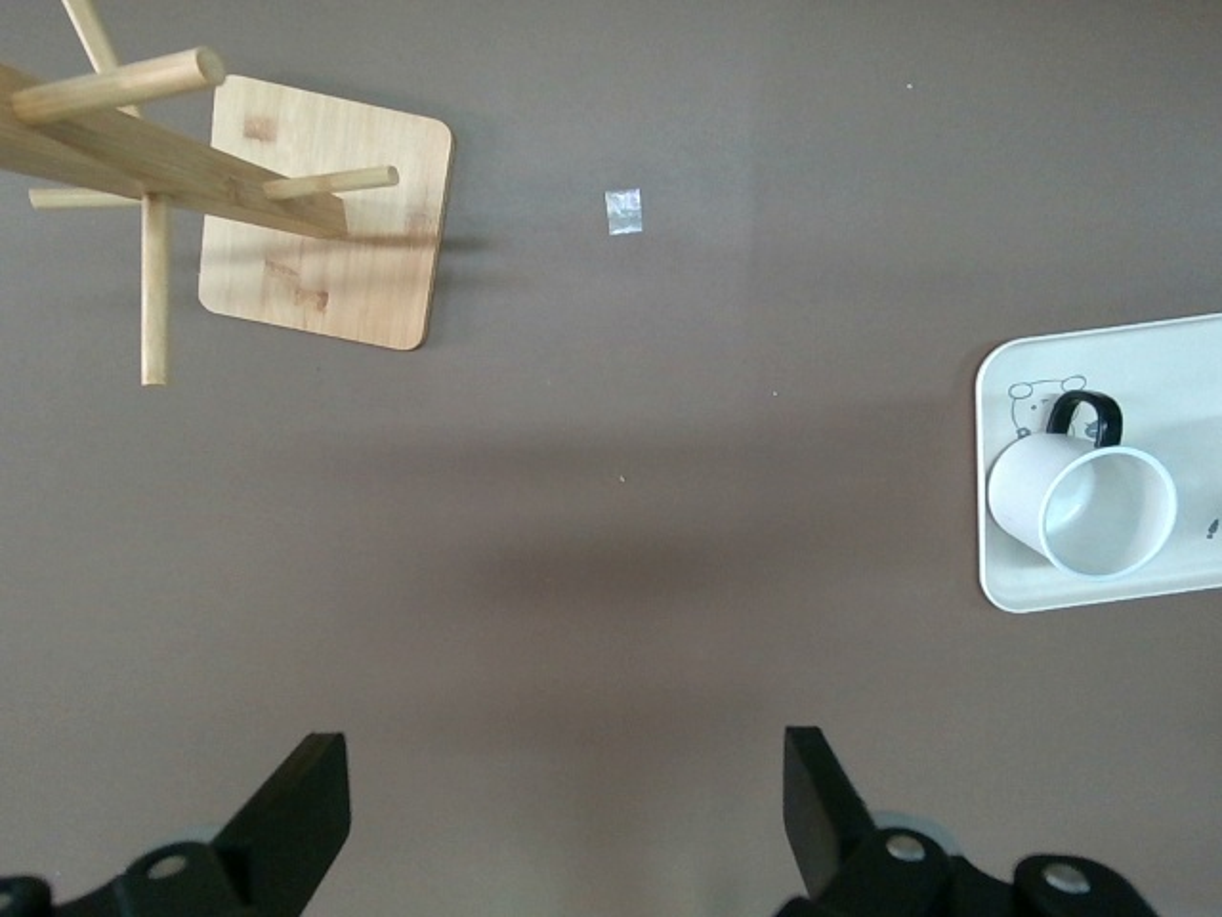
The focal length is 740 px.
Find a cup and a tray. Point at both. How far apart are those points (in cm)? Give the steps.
Cup: at (1089, 505), depth ~ 57.8 cm
Tray: at (1159, 367), depth ~ 55.9 cm
Gap in the image plane ~ 11.4 cm
Depth gap = 57.8 - 55.9 = 1.9 cm
Distance = sqrt(gap in the image plane**2 + depth gap**2) = sqrt(11.4**2 + 1.9**2) = 11.6 cm
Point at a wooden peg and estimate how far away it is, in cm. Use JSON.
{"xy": [184, 71], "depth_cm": 20.0}
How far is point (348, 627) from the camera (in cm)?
58.6
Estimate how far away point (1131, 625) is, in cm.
60.5
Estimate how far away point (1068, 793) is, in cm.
63.5
